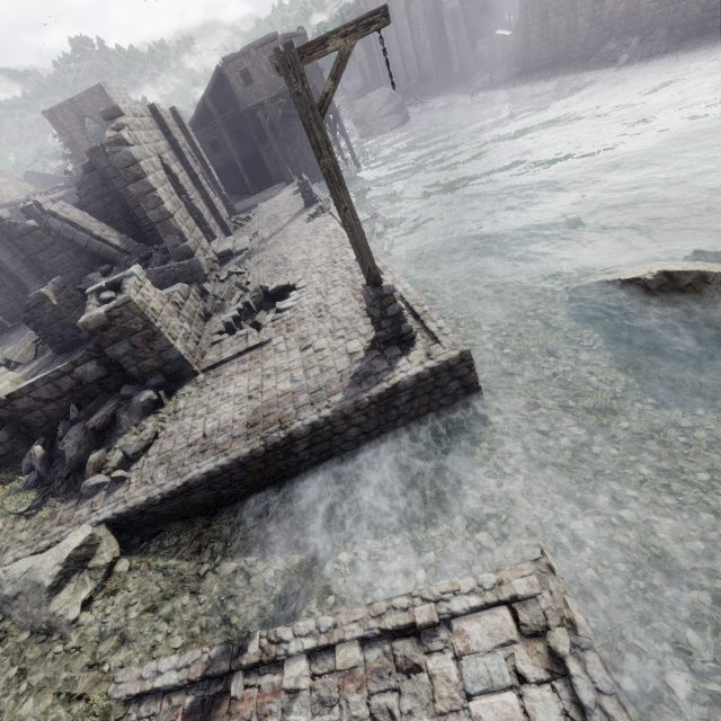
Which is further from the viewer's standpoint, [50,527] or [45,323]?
[45,323]

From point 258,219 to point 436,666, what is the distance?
21855mm

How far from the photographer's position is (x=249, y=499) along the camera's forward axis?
6.82 m

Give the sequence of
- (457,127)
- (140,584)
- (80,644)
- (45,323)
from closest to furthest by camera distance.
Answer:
(80,644)
(140,584)
(45,323)
(457,127)

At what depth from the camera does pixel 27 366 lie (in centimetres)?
1345

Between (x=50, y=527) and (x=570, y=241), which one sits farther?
(x=570, y=241)

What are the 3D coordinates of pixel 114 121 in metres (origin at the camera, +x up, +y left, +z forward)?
(8.84, 9.09, 13.31)

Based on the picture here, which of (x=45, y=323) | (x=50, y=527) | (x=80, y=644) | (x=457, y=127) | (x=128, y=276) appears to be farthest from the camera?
(x=457, y=127)

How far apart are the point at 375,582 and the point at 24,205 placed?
2895 centimetres

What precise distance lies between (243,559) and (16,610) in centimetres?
339

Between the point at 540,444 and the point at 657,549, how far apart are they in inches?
80.8

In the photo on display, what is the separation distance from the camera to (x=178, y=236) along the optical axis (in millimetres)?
13641

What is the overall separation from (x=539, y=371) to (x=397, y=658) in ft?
19.4

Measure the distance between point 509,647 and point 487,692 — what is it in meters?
0.45

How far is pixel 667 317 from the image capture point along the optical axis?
22.9 ft

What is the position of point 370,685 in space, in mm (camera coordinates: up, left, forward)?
(-3453, -102, 3830)

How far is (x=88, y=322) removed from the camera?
780 cm

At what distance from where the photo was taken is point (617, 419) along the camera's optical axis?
633 centimetres

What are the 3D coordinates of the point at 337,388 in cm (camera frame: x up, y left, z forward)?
(-52, 44, 682)

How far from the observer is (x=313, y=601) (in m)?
5.25

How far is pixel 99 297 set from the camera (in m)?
8.44

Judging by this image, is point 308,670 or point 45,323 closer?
point 308,670

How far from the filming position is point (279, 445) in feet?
20.6
